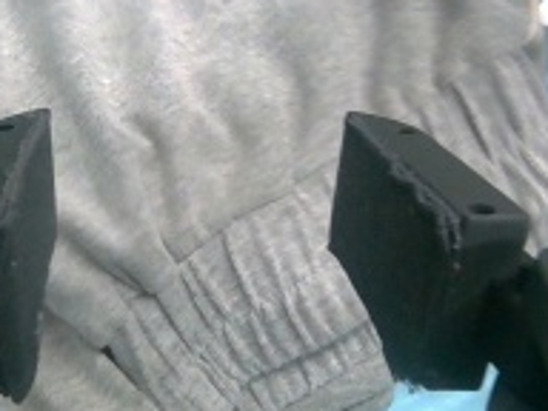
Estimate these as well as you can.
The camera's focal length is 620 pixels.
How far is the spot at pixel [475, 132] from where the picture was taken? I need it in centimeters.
Maybe 18.3 centimeters.
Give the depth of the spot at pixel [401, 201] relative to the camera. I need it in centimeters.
Approximately 9.3 centimeters.
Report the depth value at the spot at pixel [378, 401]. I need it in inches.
Around 7.5 inches.
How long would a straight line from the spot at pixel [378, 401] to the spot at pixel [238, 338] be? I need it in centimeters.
It comes to 5.0 centimeters.
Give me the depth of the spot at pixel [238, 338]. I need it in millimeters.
Around 169 millimeters.
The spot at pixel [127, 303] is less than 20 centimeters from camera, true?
Yes
